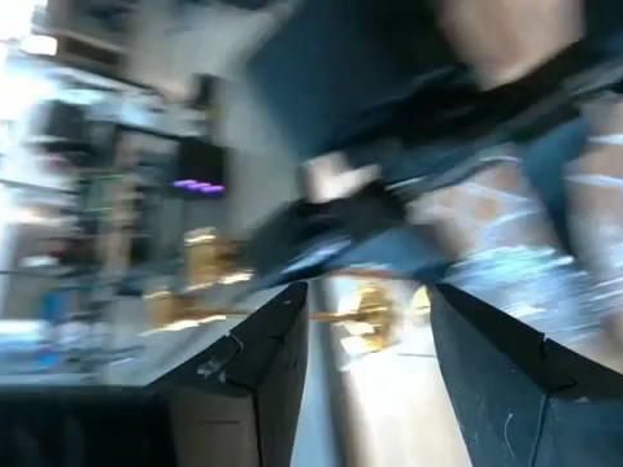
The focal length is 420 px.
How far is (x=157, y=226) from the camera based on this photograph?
411.4 centimetres

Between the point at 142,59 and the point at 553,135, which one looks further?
the point at 142,59

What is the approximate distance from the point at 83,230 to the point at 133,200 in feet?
1.630

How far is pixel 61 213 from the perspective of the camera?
150.25 inches

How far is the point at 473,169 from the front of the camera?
0.156 m

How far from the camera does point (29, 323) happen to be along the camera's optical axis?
359.9cm

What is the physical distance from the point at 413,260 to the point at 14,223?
434.5 cm

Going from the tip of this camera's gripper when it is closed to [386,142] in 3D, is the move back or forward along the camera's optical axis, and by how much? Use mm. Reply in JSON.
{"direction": "forward", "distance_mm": 46}

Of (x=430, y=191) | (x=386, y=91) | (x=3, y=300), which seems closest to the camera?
(x=386, y=91)

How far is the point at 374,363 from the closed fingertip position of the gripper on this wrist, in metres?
0.527

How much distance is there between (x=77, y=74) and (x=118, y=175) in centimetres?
103.1

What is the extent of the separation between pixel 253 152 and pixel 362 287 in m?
3.512

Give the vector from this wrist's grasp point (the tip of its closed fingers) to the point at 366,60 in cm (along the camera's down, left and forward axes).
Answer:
(-6.7, 0.1, 0.5)

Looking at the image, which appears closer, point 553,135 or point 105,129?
point 553,135

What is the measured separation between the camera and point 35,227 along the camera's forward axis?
3.726 metres

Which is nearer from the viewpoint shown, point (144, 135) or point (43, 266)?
point (43, 266)

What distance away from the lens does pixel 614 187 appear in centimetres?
36.3

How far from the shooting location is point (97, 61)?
13.716ft

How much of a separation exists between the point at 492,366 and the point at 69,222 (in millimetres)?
4348

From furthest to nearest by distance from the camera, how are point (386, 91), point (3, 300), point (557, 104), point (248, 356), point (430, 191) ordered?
point (3, 300)
point (430, 191)
point (557, 104)
point (386, 91)
point (248, 356)

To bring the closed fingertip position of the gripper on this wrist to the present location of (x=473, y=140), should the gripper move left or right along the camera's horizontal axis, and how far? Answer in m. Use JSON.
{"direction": "right", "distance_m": 0.042}

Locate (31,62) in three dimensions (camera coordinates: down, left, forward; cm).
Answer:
(-154.1, 251.9, 390.3)

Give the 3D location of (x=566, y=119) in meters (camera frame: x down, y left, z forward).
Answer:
(-0.038, -0.086, 0.136)

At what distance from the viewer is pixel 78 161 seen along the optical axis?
3936 millimetres

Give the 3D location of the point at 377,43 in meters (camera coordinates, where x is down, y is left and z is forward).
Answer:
(-0.051, -0.018, 0.113)

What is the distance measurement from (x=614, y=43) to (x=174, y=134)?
14.917 ft

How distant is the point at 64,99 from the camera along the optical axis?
397.1 centimetres
